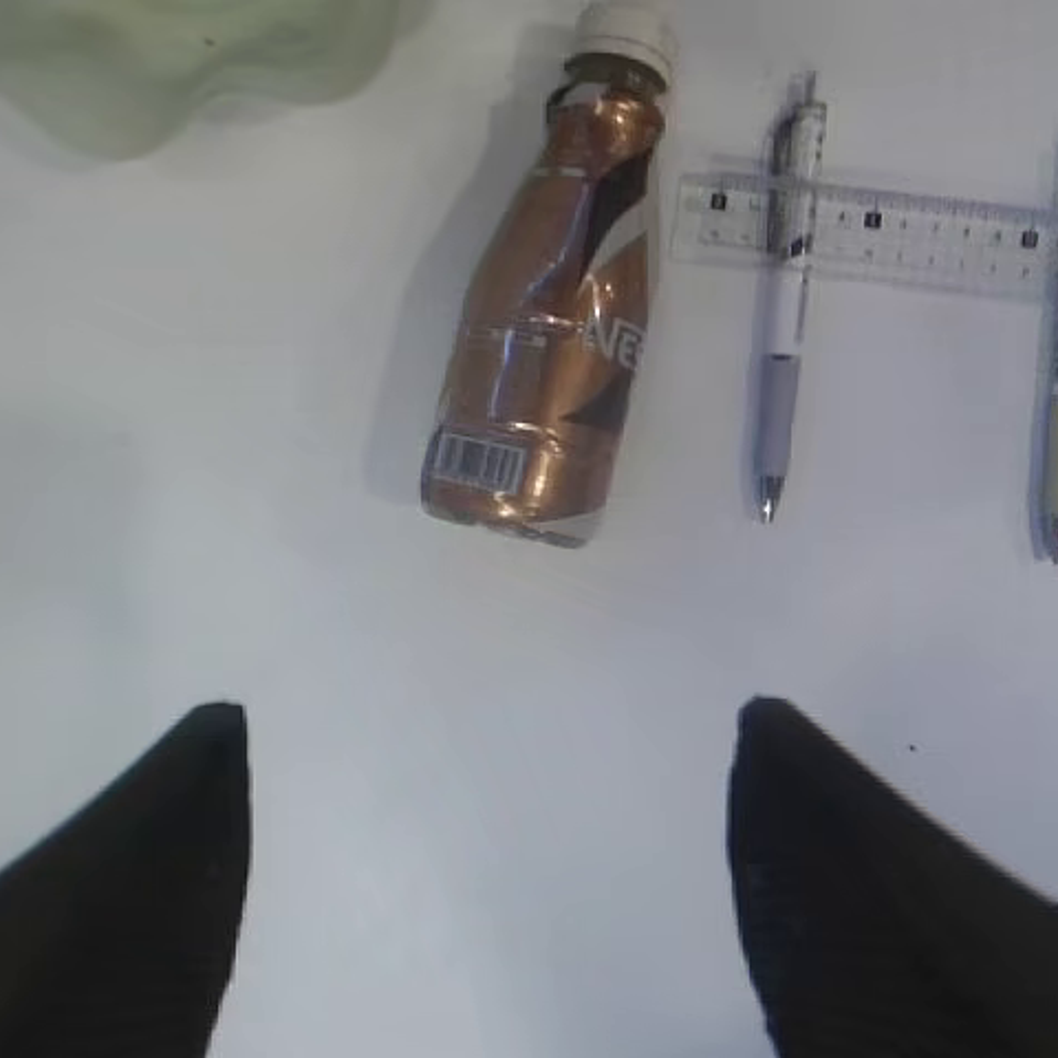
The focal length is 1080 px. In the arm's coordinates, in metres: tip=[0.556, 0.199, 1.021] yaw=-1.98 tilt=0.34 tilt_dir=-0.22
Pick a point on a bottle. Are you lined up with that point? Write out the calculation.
Bottle: at (545, 355)
Where the gripper would land: (530, 562)
Offset right in the picture ≈ 0.004 m
Offset up in the picture ≈ 0.065 m
Picture right, in the arm's axes = (cos(yaw), sin(yaw)) = (cos(-1.98), sin(-1.98)) = (-0.398, -0.917)
Picture up, in the arm's axes = (-sin(yaw), cos(yaw)) = (0.917, -0.398)
Move = offset right * picture right + offset up * picture up = 0.004 * (-0.398, -0.917) + 0.065 * (0.917, -0.398) = (0.058, -0.030) m
New position = tip + move = (0.556, 0.199) + (0.058, -0.030) = (0.614, 0.169) m
Distance to move = sqrt(0.058^2 + (-0.030)^2) = 0.065 m
Lined up (within 0.02 m)? 0.065 >= 0.02, so no
